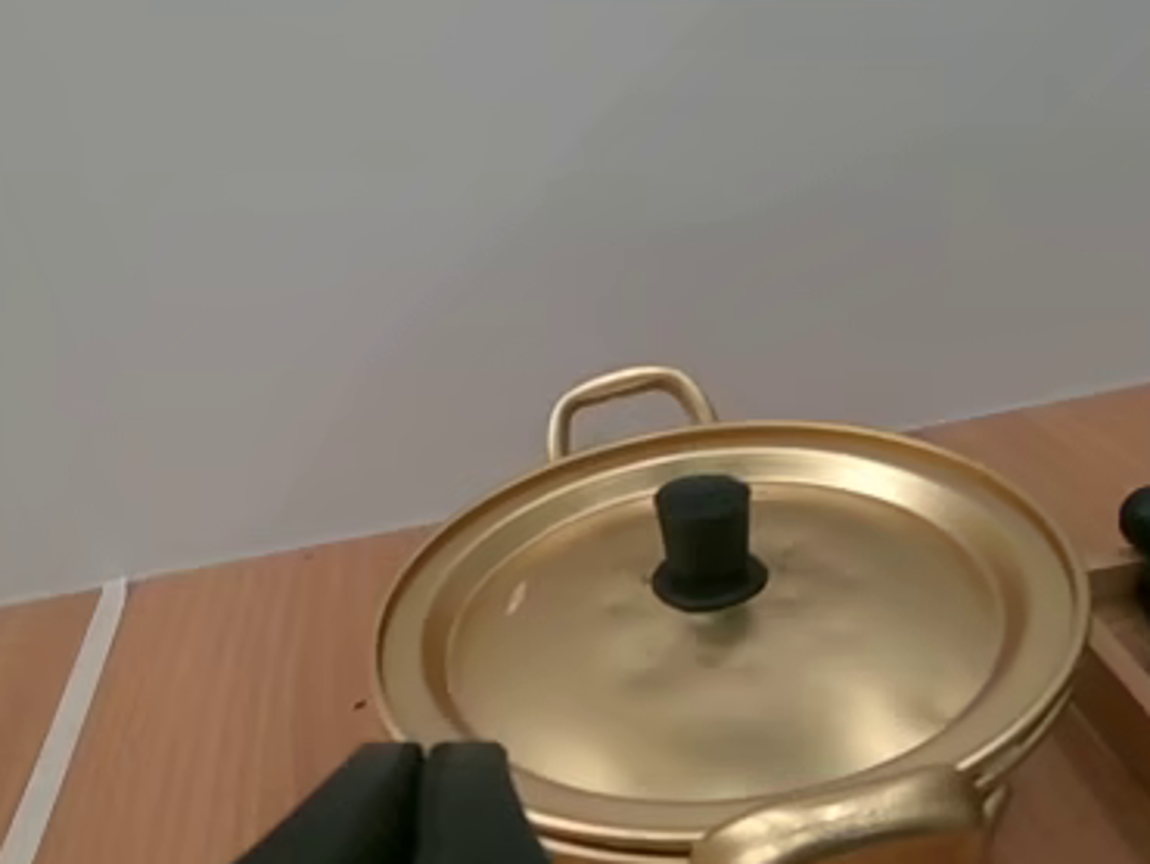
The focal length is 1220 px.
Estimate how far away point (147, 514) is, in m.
0.49
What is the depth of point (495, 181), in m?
0.45
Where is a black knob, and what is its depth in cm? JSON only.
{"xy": [703, 542], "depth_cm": 28.1}
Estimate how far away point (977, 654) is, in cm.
26.7
